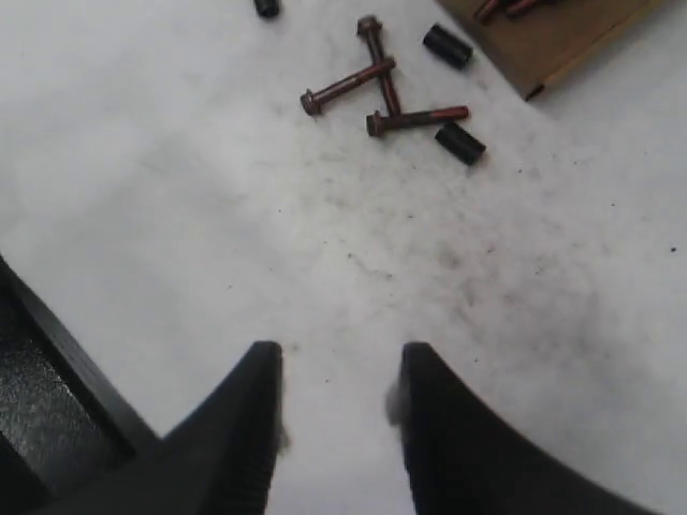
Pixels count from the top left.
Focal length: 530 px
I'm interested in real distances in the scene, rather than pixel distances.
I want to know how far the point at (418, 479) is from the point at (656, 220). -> approx. 344 mm
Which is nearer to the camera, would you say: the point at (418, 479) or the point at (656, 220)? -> the point at (418, 479)
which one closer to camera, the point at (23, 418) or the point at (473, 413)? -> the point at (473, 413)
